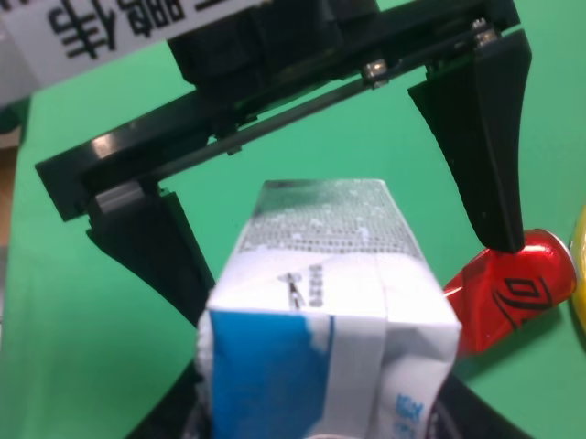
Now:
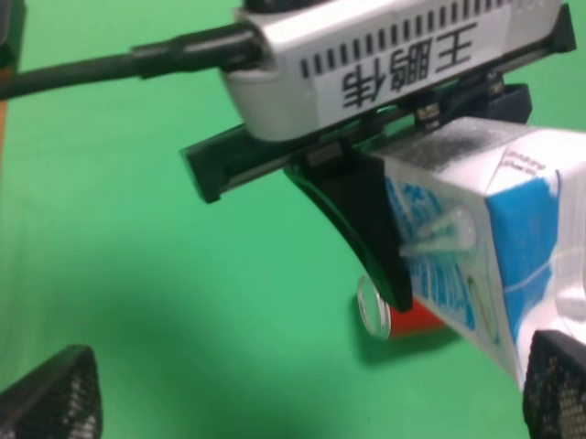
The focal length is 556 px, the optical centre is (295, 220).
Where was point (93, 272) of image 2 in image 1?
[101, 310]
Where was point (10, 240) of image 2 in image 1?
[20, 285]
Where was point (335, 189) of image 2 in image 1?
moved
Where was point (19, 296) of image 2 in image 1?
[29, 340]
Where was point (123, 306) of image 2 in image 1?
[131, 344]
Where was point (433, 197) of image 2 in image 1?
moved
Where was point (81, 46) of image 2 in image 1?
[86, 89]
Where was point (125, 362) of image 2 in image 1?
[135, 402]
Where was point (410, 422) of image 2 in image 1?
out of view
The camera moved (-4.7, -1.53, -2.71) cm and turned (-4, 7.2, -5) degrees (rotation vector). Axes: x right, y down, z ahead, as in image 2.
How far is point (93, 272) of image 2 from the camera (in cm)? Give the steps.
In image 1: (101, 310)
Lens distortion: small
Without the rotation = (101, 310) rotated by (4, -7.2, 5) degrees = (15, 253)
Shift in x = 15 - 93 = -78 px
Pixels from centre = 15 - 295 = -280 px
Depth = (focal length × move right - pixels from centre × move ahead) / shift = (556 × (-4.7) - (-280) × (-2.71)) / (-78) = (-2613.2 - 758.8) / (-78) = -3372 / (-78) = 43.2 cm
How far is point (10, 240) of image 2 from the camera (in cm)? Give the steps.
In image 1: (20, 285)
Lens distortion: small
Without the rotation = (20, 285) rotated by (4, -7.2, 5) degrees = (-75, 220)
Shift in x = -75 - 10 = -85 px
Pixels from centre = -75 - 295 = -370 px
Depth = (focal length × move right - pixels from centre × move ahead) / shift = (556 × (-4.7) - (-370) × (-2.71)) / (-85) = (-2613.2 - 1002.7) / (-85) = -3615.9 / (-85) = 42.5 cm
